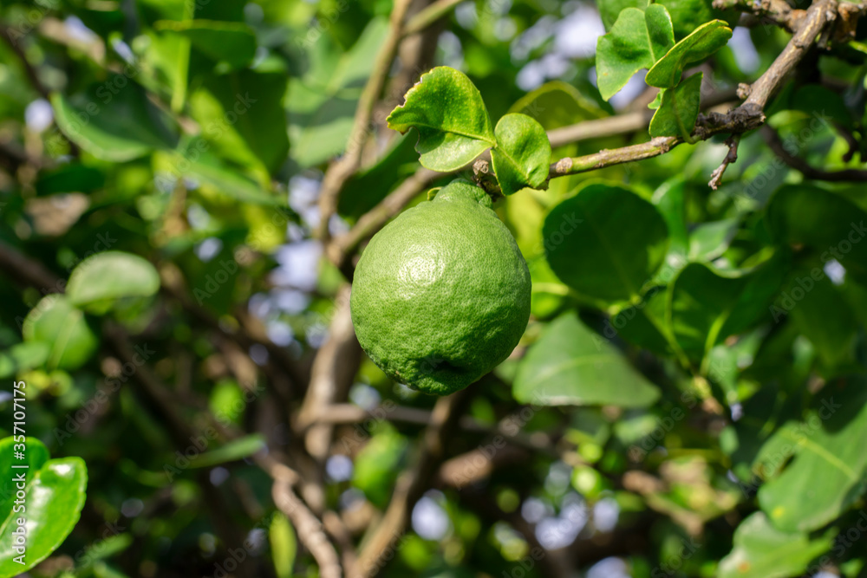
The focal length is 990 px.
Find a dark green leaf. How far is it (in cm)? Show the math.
Location: (578, 370)
Edges: (524, 358), (658, 391)
Size in the image = √((658 − 524)² + (391 − 358)²) = 138 px
Actual size ≈ 5.2 cm
Depth = focal length × actual size ÷ size in the image = 990 × 5.2 ÷ 138 = 37.3 cm
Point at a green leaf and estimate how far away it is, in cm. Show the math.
Location: (329, 95)
Edges: (298, 163), (373, 19)
Size in the image = √((373 − 298)² + (163 − 19)²) = 162 px
Actual size ≈ 7.7 cm
Depth = focal length × actual size ÷ size in the image = 990 × 7.7 ÷ 162 = 47.1 cm
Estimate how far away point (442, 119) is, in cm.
28.0
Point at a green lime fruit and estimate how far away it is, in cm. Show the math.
Location: (441, 293)
Edges: (413, 388), (472, 185)
Size in the image = √((472 − 413)² + (388 − 185)²) = 211 px
Actual size ≈ 5.9 cm
Depth = focal length × actual size ÷ size in the image = 990 × 5.9 ÷ 211 = 27.7 cm
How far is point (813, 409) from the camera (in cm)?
37.4
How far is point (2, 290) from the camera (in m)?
0.474
